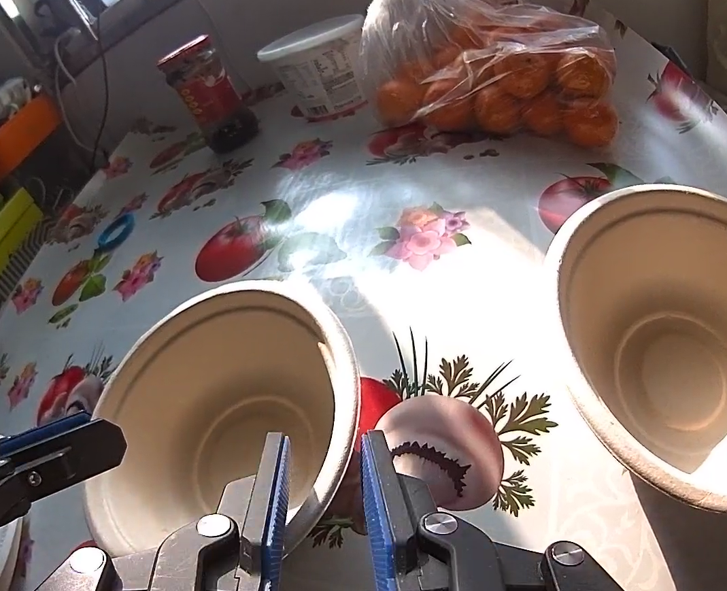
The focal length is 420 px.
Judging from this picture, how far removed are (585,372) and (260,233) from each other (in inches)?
9.72

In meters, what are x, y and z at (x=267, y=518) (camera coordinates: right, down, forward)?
(-0.019, 0.047, 0.077)

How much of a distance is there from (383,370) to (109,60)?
2.244 feet

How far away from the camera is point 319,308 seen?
0.15m

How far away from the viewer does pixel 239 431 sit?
18.5 cm

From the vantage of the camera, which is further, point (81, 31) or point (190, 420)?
point (81, 31)

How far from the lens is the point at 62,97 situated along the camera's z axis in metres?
0.56

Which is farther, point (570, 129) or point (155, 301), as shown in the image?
point (155, 301)

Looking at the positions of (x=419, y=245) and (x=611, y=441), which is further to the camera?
(x=419, y=245)

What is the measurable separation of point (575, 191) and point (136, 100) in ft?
2.21

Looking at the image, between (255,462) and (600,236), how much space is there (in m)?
0.17

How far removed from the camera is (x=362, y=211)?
276 mm

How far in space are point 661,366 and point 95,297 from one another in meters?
0.43

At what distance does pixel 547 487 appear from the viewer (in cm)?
13.2

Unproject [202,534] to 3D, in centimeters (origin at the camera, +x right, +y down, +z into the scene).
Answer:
(-3.1, 4.7, 6.8)

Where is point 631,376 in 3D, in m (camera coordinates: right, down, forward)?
(0.109, 0.029, 0.142)

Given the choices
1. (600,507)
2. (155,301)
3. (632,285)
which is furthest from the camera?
(155,301)

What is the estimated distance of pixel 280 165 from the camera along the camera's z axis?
36.8 centimetres

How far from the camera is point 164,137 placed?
0.61 metres

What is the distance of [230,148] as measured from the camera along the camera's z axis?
443mm

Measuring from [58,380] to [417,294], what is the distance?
29.7 centimetres

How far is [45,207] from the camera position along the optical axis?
0.58 m

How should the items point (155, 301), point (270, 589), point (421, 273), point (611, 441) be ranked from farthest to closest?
point (155, 301) → point (421, 273) → point (611, 441) → point (270, 589)
